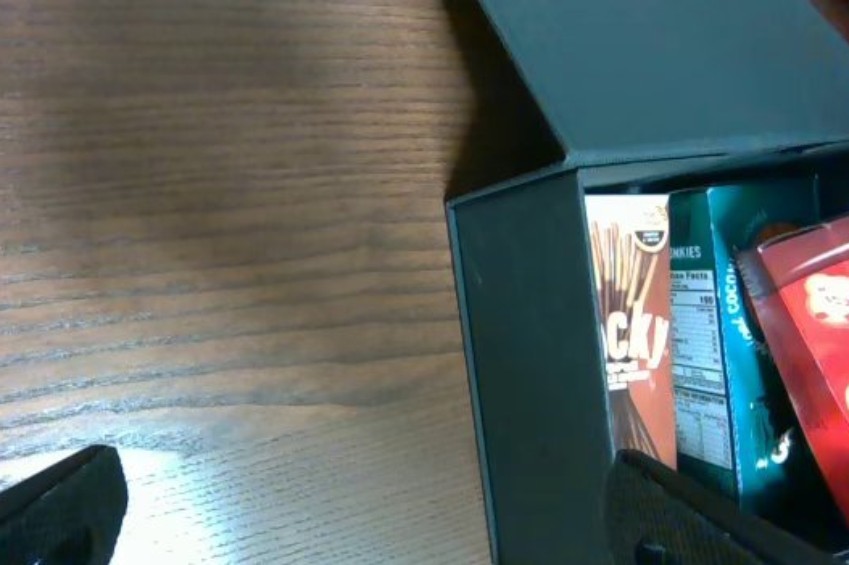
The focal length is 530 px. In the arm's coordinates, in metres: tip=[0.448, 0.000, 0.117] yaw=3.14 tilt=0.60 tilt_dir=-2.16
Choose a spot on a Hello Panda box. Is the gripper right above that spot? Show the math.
Hello Panda box: at (809, 268)
Where the gripper would land: (248, 381)
Gap right in the image ≈ 0.220 m
Gap up in the image ≈ 0.048 m
Image right, in the arm's axes = (cos(yaw), sin(yaw)) = (cos(3.14), sin(3.14)) = (-1.000, 0.002)
Image up, in the arm's axes = (-sin(yaw), cos(yaw)) = (-0.002, -1.000)
Move = gap right * image right + gap up * image up = 0.220 * (-1.000, 0.002) + 0.048 * (-0.002, -1.000) = (-0.220, -0.048) m
Goal = tip + move = (0.448, 0.000) + (-0.220, -0.048) = (0.228, -0.048) m
Length of the move = sqrt((-0.220)^2 + (-0.048)^2) = 0.225 m
Lined up (within 0.02 m)? 0.225 >= 0.02, so no
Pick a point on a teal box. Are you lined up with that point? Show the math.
Teal box: at (745, 451)
Where the gripper would land: (248, 381)
Gap right in the image ≈ 0.220 m
Gap up in the image ≈ -0.036 m
Image right, in the arm's axes = (cos(yaw), sin(yaw)) = (cos(3.14), sin(3.14)) = (-1.000, 0.002)
Image up, in the arm's axes = (-sin(yaw), cos(yaw)) = (-0.002, -1.000)
Move = gap right * image right + gap up * image up = 0.220 * (-1.000, 0.002) + (-0.036) * (-0.002, -1.000) = (-0.220, 0.036) m
Goal = tip + move = (0.448, 0.000) + (-0.220, 0.036) = (0.228, 0.036) m
Length of the move = sqrt((-0.220)^2 + 0.036^2) = 0.223 m
Lined up (within 0.02 m)? 0.223 >= 0.02, so no
